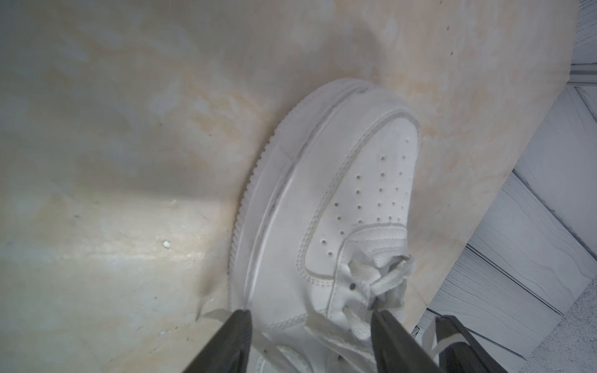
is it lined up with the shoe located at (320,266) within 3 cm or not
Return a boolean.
True

